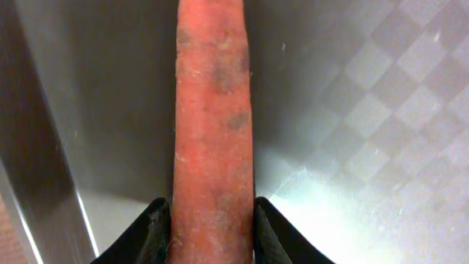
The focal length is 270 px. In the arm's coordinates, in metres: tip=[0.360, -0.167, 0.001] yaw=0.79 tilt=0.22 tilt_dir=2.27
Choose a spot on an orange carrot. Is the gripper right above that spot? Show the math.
Orange carrot: pixel (212, 206)
Spot straight below the gripper: (207, 210)
Offset right in the image: about 0.001 m
Offset up in the image: about 0.011 m
Image right, in the arm's axes = (cos(yaw), sin(yaw)) = (cos(0.79), sin(0.79)) = (0.704, 0.710)
Image up, in the arm's axes = (-sin(yaw), cos(yaw)) = (-0.710, 0.704)
Move = offset right * image right + offset up * image up = 0.001 * (0.704, 0.710) + 0.011 * (-0.710, 0.704) = (-0.007, 0.008) m
Goal = tip + move = (0.360, -0.167) + (-0.007, 0.008) = (0.353, -0.159) m
Distance to move = sqrt((-0.007)^2 + 0.008^2) = 0.011 m
Lined up (within 0.02 m)? 0.011 < 0.02, so yes
